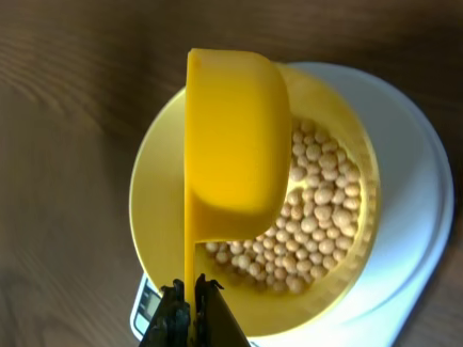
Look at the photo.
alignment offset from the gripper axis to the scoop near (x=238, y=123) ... 0.6 inches to the right / 1.9 inches up
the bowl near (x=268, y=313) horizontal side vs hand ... Right
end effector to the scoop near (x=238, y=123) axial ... 0.8 inches
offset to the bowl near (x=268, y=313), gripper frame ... 1.5 inches to the right / 1.7 inches down / 1.8 inches forward
